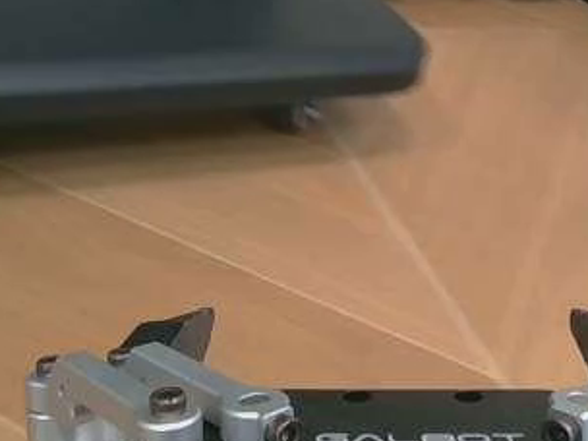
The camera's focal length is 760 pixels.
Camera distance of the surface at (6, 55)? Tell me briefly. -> Approximately 16.5 in.
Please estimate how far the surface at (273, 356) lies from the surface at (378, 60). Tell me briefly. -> Straight line: 8.0 in.
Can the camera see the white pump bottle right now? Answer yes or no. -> No.
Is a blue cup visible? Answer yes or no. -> No.
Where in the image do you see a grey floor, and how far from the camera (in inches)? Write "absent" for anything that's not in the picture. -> absent
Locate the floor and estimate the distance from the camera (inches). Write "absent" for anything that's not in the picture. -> (559, 165), 22.7 in
